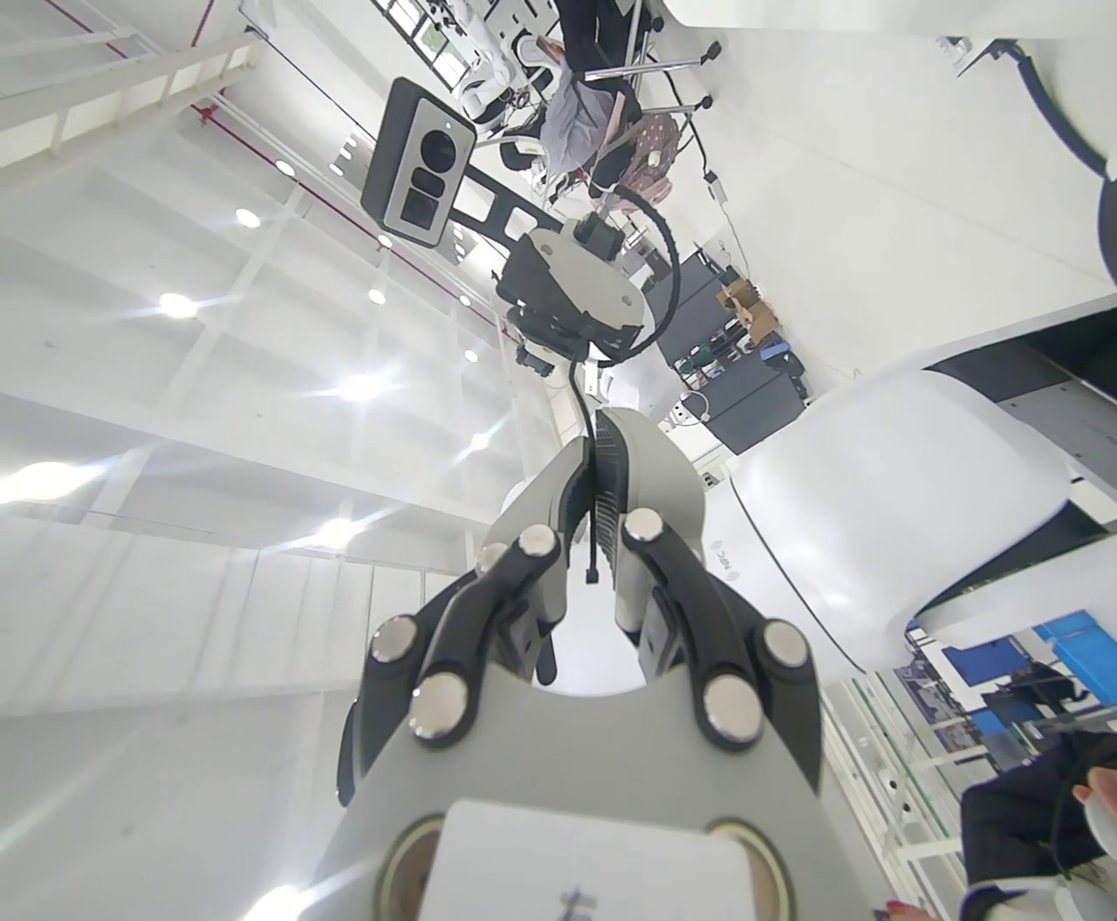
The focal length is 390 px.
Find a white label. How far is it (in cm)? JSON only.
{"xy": [502, 862], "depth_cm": 4.7}
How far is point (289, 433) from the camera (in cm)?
425.8
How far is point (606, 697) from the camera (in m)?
0.061
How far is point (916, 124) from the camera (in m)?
1.143
